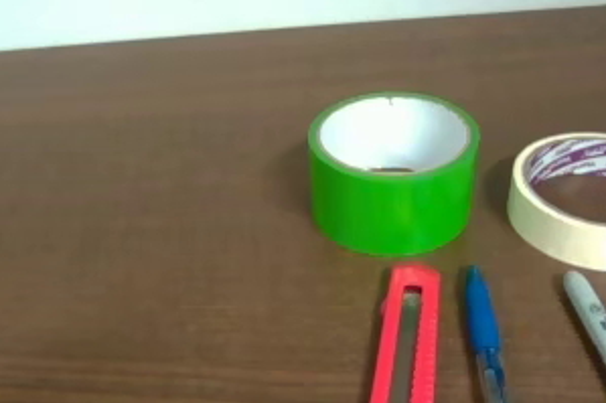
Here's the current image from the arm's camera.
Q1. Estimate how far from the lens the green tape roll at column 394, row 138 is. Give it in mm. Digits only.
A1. 397

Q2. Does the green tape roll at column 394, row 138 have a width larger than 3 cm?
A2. yep

